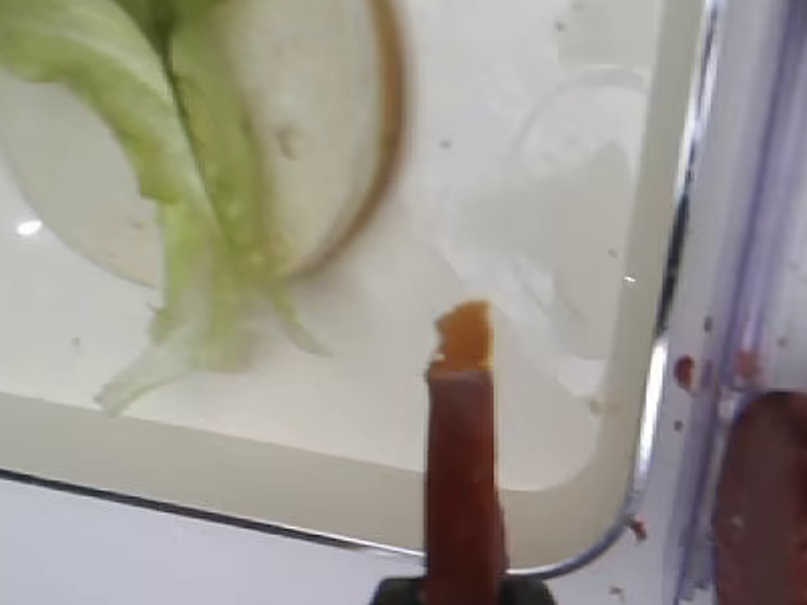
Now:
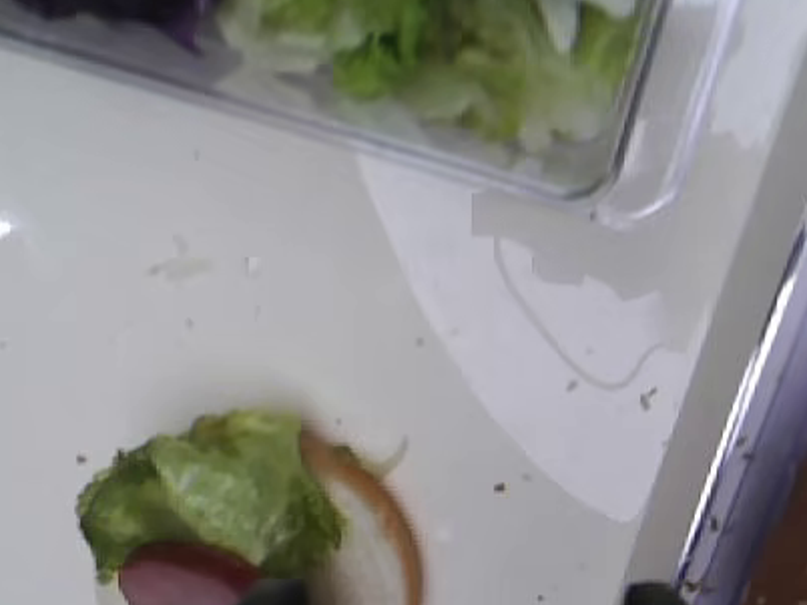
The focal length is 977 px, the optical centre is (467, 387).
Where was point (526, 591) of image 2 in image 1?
[548, 23]
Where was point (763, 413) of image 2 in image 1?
out of view
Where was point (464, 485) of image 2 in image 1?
out of view
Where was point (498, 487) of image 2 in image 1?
out of view
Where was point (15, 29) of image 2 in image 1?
out of view
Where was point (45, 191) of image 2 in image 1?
out of view
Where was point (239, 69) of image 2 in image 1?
out of view
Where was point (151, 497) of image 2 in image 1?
out of view
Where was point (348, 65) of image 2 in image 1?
out of view
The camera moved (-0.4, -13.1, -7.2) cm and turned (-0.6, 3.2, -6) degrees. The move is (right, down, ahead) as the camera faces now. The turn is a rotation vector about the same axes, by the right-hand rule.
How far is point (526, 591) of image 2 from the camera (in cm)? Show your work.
Same point in image 1: (548, 23)
Lens distortion: small
Without the rotation = (548, 23) rotated by (0.6, -3.2, 6) degrees = (532, 20)
Shift in y = 20 − 591 = -571 px
Pixels from centre = 20 − 387 = -367 px
Depth = (focal length × move down − pixels from centre × move ahead) ÷ shift = (977 × (-13.1) − (-367) × (-7.2)) ÷ (-571) = (-12798.7 − 2642.4) ÷ (-571) = -15441.1 ÷ (-571) = 27.0 cm
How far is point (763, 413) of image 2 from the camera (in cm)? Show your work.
Same point in image 1: out of view, so can't triangulate
Depth by eye ≈ 24.4 cm
